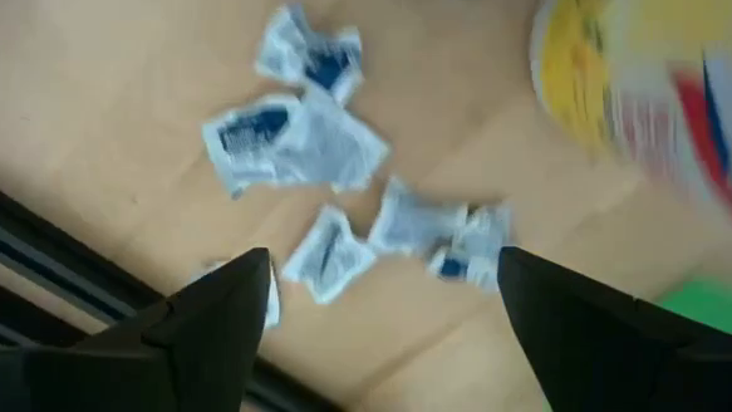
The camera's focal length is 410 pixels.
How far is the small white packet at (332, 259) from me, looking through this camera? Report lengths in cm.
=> 22.3cm
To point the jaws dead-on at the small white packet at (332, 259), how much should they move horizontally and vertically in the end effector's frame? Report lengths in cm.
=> left: 1.7cm; down: 5.6cm
